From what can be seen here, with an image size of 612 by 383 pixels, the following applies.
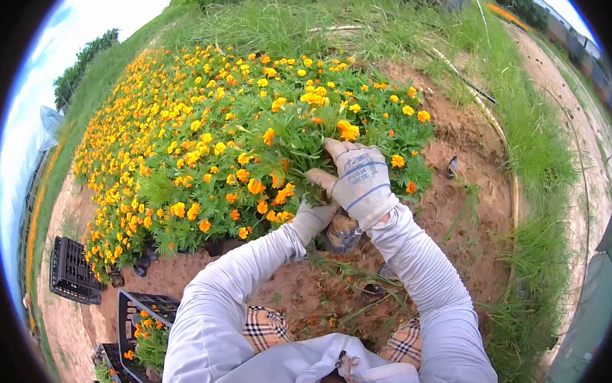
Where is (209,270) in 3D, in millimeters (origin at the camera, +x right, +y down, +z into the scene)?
(-160, 128, 299)

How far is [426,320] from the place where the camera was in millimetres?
235

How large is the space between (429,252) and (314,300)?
0.502 metres

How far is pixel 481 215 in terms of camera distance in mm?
642

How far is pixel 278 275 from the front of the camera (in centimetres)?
70.2

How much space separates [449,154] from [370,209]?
2.572 ft

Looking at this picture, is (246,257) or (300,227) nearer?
(246,257)

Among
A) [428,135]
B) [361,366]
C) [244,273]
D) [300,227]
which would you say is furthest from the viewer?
[428,135]

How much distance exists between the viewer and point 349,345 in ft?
0.869

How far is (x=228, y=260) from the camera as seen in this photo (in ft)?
1.042

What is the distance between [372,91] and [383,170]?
0.498m

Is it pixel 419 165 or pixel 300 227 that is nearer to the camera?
pixel 300 227

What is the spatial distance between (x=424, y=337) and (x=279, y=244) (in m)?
0.287

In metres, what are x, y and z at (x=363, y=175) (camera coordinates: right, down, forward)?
(0.072, -0.021, 0.255)

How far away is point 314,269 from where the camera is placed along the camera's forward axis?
68.9 cm

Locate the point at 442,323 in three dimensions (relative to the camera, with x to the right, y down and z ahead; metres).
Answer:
(0.193, 0.188, 0.204)

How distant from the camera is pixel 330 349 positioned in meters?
0.252

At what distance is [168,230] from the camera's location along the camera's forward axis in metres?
0.537

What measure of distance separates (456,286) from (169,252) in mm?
1067

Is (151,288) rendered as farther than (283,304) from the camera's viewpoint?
Yes

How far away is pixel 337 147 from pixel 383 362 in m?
0.346

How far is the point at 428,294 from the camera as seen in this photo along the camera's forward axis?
24.2cm

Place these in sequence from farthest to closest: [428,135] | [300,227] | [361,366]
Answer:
[428,135], [300,227], [361,366]
